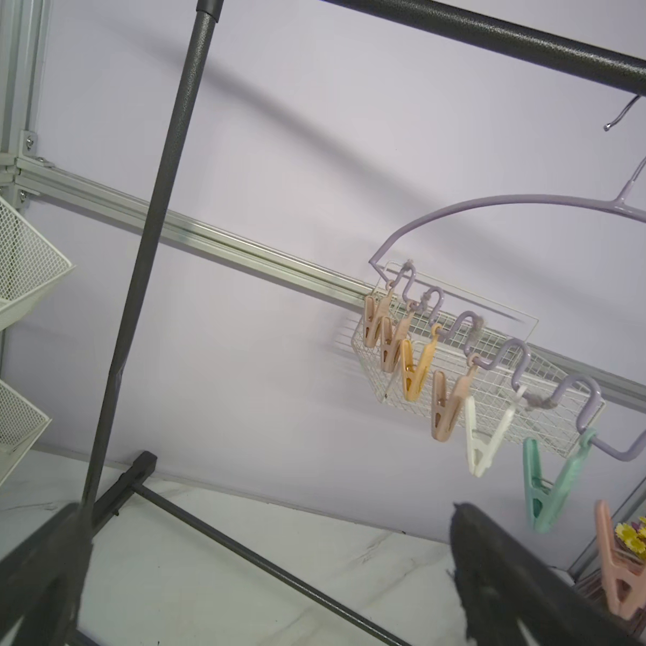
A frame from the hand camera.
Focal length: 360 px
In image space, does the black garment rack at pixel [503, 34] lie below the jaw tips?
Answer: No.
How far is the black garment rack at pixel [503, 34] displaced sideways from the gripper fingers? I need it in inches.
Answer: Roughly 6.3 in right for the black garment rack at pixel [503, 34].
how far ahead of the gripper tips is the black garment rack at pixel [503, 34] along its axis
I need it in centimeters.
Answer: Close to 24.7 cm.
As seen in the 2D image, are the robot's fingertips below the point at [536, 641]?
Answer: No.
